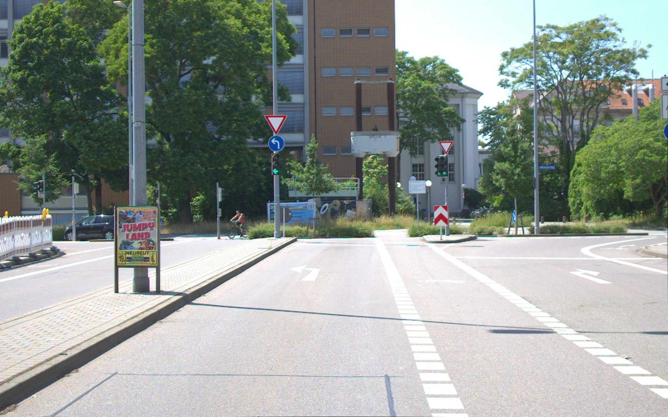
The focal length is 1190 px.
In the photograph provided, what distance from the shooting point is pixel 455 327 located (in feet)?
48.9

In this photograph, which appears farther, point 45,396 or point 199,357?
point 199,357

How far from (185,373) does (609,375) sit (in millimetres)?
3801

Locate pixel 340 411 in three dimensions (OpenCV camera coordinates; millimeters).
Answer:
(60, 1514, 8740)

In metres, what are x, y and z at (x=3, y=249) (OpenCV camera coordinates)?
(-7.88, 1.07, 28.58)

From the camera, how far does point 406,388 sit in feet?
32.0

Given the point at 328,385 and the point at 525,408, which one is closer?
the point at 525,408

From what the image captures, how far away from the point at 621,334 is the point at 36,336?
6830mm

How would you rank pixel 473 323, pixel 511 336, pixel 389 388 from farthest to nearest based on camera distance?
pixel 473 323 → pixel 511 336 → pixel 389 388

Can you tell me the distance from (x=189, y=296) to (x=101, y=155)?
6372 centimetres

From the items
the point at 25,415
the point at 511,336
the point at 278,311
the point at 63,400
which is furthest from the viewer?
the point at 278,311

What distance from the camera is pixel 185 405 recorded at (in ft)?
29.2

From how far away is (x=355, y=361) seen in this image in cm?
1148

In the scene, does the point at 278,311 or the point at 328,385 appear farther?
the point at 278,311

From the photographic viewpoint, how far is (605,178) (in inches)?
2967

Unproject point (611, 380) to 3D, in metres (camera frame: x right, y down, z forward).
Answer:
(2.46, 1.54, 10.47)

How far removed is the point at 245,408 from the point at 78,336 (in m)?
3.80

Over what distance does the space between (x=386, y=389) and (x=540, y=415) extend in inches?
61.4

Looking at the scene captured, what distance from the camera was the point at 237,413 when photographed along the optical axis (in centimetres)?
867

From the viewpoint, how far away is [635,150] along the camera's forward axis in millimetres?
72645

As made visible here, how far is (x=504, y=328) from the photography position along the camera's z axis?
14.9m

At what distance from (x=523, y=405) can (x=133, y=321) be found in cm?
597

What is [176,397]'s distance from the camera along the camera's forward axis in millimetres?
9321
